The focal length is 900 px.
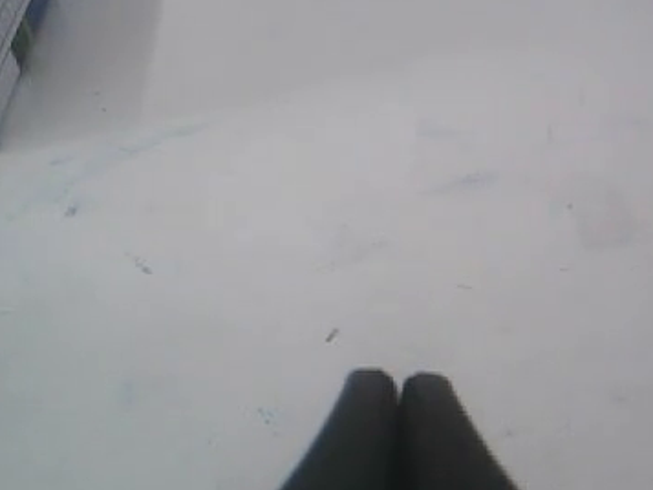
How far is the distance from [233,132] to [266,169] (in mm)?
48

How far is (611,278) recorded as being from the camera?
1.127 ft

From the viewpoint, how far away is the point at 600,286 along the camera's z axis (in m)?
0.343

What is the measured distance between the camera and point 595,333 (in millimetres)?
324

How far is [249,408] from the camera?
335mm

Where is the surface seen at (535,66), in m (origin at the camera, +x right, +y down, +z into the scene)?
(0.114, -0.097, 0.481)

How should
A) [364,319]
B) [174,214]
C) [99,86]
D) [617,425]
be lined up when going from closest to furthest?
1. [617,425]
2. [364,319]
3. [174,214]
4. [99,86]

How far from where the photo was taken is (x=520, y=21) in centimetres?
52.6

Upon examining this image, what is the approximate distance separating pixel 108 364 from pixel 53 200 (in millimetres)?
140

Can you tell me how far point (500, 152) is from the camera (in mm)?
426

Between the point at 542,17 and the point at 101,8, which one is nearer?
the point at 542,17

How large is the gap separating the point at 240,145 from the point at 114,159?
0.071m

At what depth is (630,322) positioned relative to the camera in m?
0.325

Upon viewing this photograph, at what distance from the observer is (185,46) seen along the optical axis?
597mm

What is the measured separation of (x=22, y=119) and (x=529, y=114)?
30.7cm

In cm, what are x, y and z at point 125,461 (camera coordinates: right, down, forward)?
(-7.0, 7.6, 33.0)

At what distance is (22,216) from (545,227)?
0.264m

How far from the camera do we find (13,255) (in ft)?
1.469

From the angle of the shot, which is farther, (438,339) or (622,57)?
(622,57)

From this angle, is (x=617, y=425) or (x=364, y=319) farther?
(x=364, y=319)

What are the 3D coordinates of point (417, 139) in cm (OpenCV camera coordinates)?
(4.6, -5.3, 45.0)

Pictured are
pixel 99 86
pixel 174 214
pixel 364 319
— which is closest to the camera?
pixel 364 319

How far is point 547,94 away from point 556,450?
22.4 centimetres
